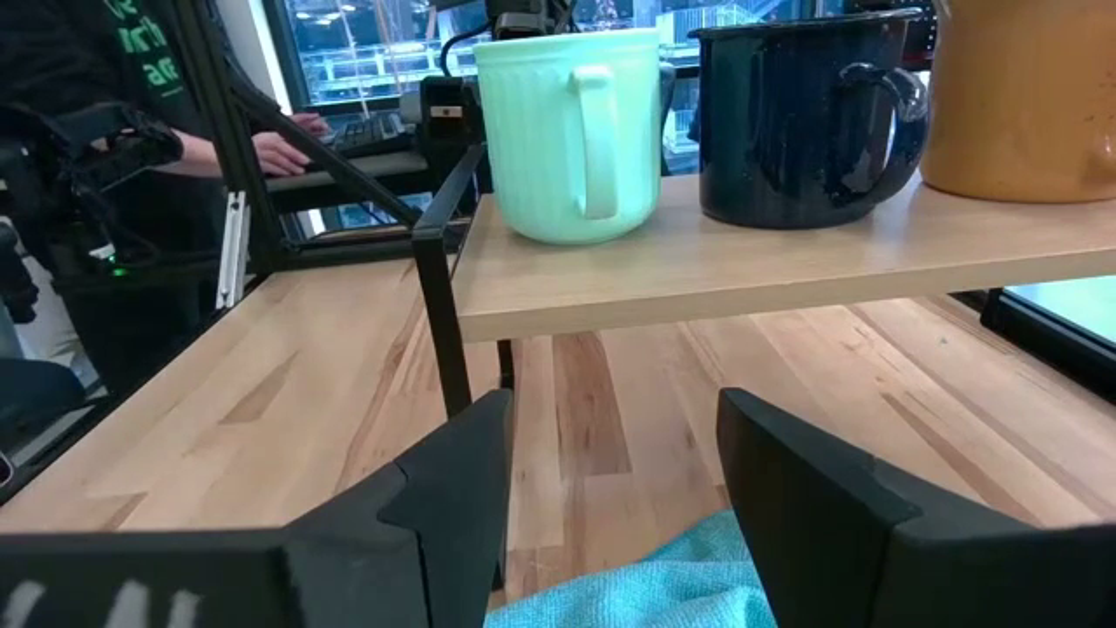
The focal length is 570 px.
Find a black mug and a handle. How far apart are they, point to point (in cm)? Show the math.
Black mug: at (808, 86), depth ~ 23.5 cm
Handle: at (595, 81), depth ~ 22.2 cm
Difference across the image ~ 9.0 cm
Depth difference = 23.5 - 22.2 = 1.3 cm
Distance = sqrt(difference across the image**2 + depth difference**2) = sqrt(9.0**2 + 1.3**2) = 9.1 cm
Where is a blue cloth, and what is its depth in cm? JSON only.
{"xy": [687, 587], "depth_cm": 23.7}
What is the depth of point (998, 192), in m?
0.276
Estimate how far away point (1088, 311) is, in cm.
42.5
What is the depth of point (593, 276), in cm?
23.7
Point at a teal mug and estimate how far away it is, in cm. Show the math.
Pixel: (571, 105)
Edge pixels: (565, 35), (585, 243)
Apparent span = sqrt((585 - 565)**2 + (243 - 35)**2) = 209 px
True span ~ 8.8 cm
Distance from the camera = focal length * true span / apparent span = 570 * 8.8 / 209 = 24.0 cm
